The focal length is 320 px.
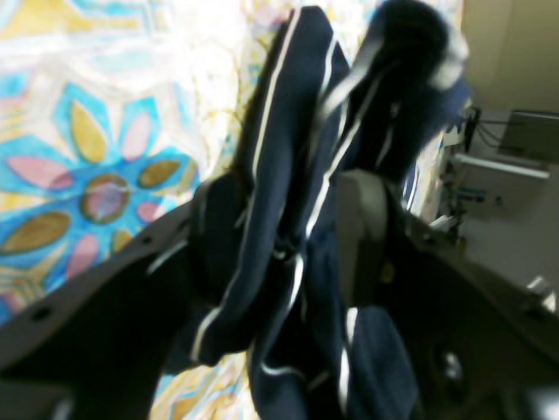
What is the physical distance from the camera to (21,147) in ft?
0.297

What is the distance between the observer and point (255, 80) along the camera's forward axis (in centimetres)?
14.8

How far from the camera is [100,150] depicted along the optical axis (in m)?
0.108

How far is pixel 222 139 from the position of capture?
0.481 ft

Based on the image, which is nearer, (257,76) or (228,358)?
(257,76)

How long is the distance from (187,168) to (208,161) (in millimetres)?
13

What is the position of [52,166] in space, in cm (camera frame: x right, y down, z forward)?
(-6.7, -1.3, 9.8)

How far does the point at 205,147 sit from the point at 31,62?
6.8 cm

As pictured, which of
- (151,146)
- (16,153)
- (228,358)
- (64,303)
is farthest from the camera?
(228,358)

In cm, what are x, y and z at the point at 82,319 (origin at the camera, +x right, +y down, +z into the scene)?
(-3.6, 2.0, 6.0)

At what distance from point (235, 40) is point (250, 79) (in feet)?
0.060

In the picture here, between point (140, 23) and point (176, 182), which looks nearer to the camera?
point (140, 23)

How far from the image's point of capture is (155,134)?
0.407 feet

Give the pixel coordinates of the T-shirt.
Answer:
[292,117]

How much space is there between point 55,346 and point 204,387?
0.490 ft

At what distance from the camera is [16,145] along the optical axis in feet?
0.293

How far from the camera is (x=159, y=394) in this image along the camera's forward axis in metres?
0.150

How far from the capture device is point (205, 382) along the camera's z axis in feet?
0.595
